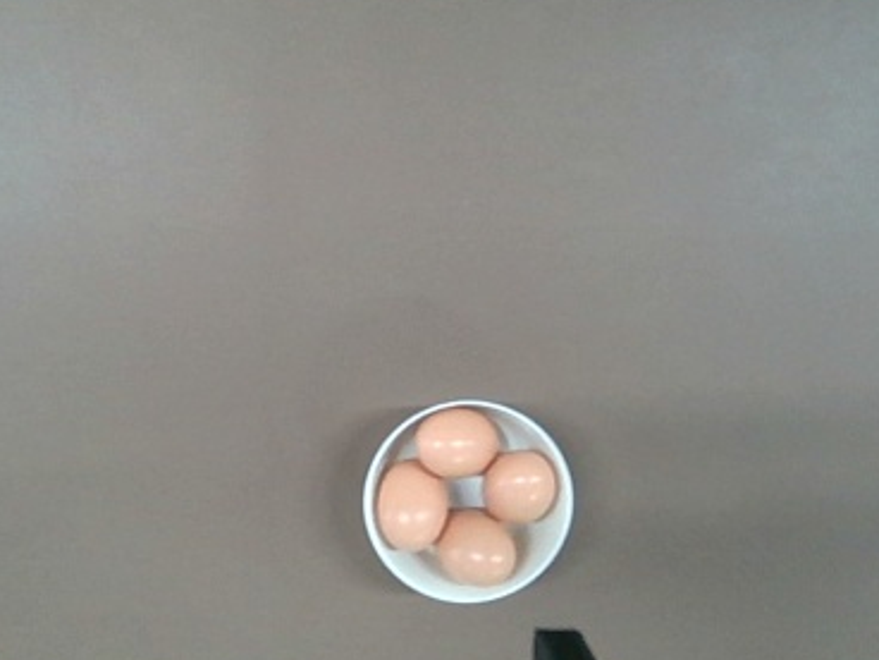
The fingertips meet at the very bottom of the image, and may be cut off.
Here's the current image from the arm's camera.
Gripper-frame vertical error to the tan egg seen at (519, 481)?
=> down by 7.8 centimetres
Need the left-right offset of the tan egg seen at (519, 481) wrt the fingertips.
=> right by 12.1 centimetres
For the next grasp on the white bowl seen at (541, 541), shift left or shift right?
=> right
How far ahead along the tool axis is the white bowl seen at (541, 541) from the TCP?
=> approximately 36.3 centimetres
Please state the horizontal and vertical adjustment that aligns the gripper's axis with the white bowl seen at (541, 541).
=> right by 13.7 centimetres, down by 11.7 centimetres
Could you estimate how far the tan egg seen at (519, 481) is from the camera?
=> approximately 52.5 centimetres
